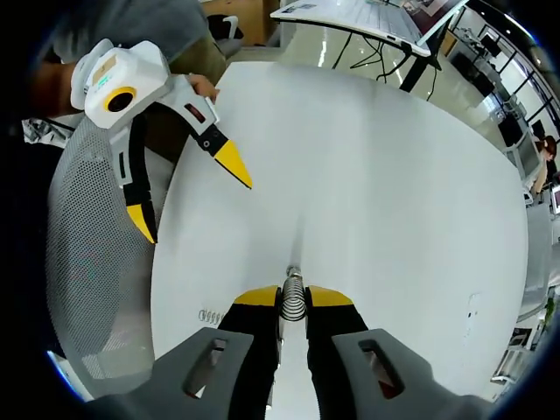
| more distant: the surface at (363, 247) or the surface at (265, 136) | The surface at (265, 136). |
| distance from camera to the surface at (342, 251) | 21.5cm. |
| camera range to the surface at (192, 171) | 23.9cm. |
